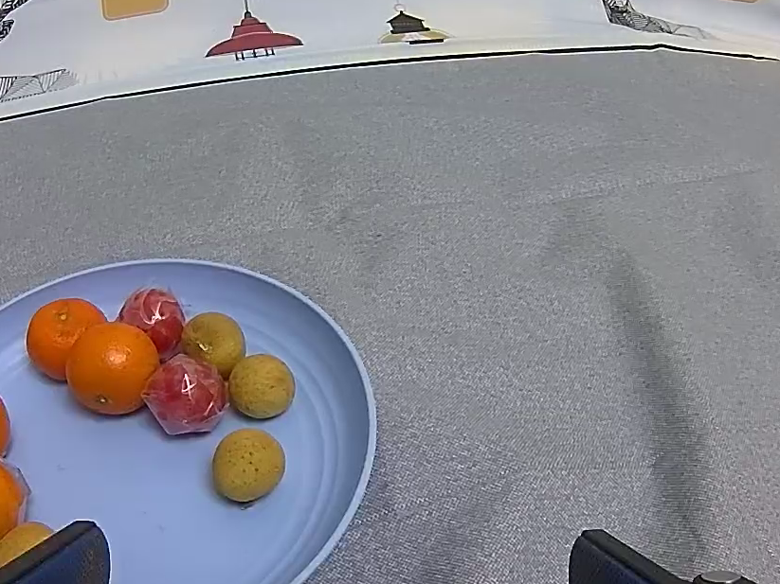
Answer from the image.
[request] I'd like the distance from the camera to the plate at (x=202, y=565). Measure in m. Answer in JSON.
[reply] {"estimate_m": 0.24}
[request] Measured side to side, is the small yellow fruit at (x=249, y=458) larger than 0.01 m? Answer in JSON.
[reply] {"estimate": true}
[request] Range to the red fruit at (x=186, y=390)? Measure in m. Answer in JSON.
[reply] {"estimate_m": 0.26}
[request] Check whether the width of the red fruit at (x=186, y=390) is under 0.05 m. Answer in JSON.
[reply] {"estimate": true}
